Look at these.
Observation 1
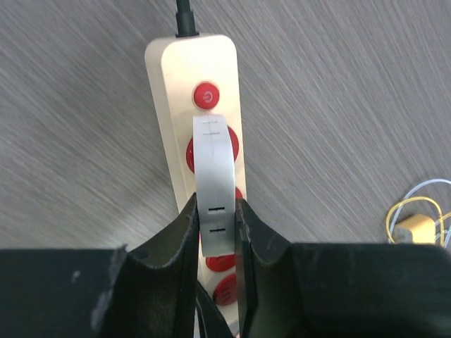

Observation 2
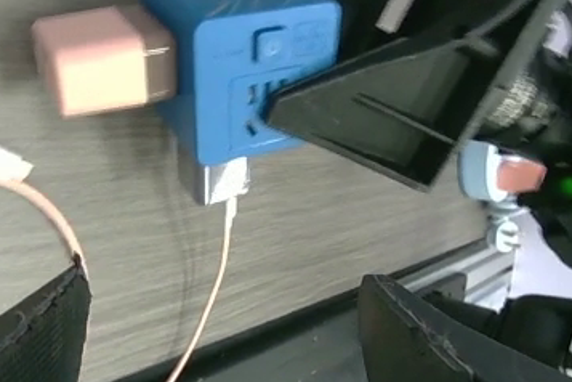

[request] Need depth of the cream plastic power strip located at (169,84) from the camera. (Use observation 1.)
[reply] 149 millimetres
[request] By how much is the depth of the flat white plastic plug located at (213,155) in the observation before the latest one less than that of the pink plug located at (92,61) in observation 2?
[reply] 93 millimetres
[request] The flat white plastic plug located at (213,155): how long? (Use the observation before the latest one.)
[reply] 71 millimetres
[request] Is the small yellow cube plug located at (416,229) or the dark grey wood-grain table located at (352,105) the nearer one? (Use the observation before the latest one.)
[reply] The dark grey wood-grain table
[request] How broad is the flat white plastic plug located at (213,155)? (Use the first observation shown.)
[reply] 17 millimetres
